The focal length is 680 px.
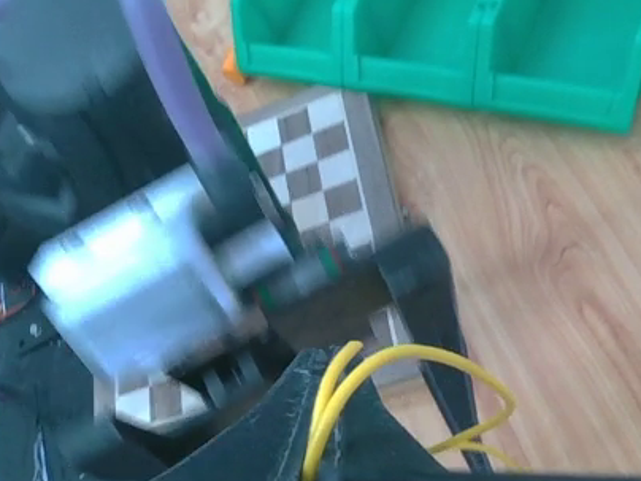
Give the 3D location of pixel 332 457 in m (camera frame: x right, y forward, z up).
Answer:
(0.002, 0.086, -0.028)

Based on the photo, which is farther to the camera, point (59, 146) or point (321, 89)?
point (321, 89)

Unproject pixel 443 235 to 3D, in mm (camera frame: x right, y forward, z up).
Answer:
(99, 541, 3)

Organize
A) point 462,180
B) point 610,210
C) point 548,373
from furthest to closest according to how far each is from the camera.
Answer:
point 462,180, point 610,210, point 548,373

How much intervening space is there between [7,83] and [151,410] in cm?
37.9

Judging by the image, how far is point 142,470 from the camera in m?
0.219

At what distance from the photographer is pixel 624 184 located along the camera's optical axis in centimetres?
50.1

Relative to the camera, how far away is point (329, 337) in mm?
237

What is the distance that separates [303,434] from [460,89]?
48.7 cm

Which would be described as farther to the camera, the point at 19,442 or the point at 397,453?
the point at 19,442

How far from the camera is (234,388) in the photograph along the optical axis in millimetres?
252

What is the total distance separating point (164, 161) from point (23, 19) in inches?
2.43

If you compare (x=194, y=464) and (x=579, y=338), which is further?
(x=579, y=338)

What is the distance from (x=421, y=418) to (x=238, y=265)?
0.345 meters

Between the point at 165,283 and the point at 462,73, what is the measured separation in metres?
0.428

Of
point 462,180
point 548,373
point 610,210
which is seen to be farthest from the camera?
point 462,180

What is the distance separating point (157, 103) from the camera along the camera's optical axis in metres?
0.219

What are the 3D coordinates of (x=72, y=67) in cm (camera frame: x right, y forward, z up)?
(-7.5, 21.2, 5.2)

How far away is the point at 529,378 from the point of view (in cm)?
46.6

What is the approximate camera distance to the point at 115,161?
230 millimetres

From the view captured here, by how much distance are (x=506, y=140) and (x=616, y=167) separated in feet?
0.293

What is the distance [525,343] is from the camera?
1.570 feet

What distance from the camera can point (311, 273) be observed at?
0.674 feet
